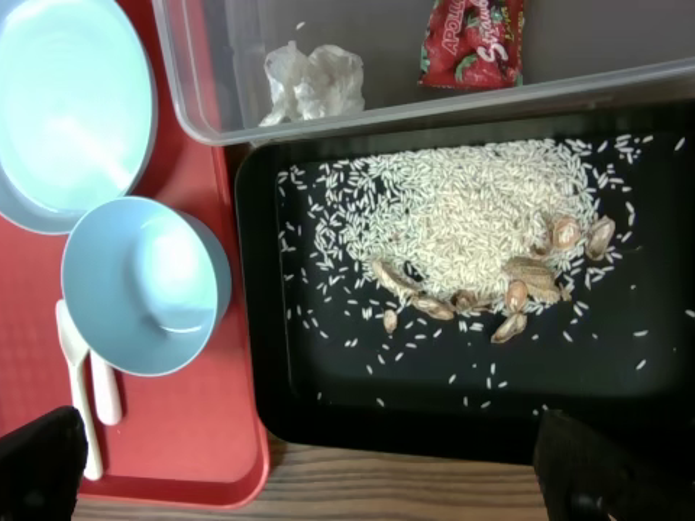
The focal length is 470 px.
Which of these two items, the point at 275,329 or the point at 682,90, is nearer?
the point at 682,90

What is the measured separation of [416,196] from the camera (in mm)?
291

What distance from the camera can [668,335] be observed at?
275 millimetres

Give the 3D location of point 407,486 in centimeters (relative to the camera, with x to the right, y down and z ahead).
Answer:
(4.0, 15.6, 32.6)

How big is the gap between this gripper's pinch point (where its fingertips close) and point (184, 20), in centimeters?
20.1

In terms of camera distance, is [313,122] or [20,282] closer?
[313,122]

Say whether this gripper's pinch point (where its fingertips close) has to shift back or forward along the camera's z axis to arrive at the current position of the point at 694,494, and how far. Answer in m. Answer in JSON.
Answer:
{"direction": "back", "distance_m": 0.029}

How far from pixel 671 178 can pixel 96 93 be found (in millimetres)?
368

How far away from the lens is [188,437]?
0.359 meters

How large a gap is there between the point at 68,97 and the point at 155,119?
0.286 feet

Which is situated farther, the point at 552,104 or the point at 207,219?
the point at 207,219

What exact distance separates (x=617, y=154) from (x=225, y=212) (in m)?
0.238

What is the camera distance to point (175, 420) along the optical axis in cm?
35.9

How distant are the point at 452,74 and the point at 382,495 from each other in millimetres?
278

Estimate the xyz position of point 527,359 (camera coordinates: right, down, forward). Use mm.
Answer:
(108, 60, 292)

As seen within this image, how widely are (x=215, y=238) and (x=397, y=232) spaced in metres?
0.121

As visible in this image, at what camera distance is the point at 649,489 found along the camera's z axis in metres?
0.068

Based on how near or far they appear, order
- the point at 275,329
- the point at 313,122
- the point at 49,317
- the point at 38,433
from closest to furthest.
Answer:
the point at 38,433 < the point at 313,122 < the point at 275,329 < the point at 49,317

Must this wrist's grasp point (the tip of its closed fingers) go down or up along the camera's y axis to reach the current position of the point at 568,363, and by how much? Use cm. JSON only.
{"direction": "down", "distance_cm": 2.7}

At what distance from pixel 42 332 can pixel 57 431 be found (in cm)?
36.1

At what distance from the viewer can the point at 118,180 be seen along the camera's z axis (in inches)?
13.03

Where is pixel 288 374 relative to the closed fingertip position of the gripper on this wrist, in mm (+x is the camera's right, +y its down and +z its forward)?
(-34, 45, 233)

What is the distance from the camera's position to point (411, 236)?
29.5 cm

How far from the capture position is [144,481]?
1.225 ft

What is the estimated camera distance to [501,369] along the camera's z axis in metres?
0.297

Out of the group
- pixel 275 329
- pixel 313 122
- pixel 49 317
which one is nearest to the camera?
pixel 313 122

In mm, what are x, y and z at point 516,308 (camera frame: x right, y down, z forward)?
(99, 29, 286)
